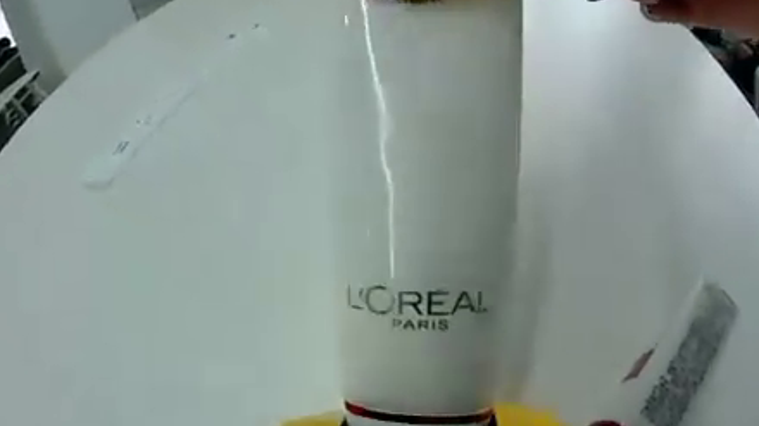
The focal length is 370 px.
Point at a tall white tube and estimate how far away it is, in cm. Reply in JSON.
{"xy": [425, 149], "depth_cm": 7.2}
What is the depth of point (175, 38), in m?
0.392
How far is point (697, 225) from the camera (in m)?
0.160
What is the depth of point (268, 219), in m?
0.174
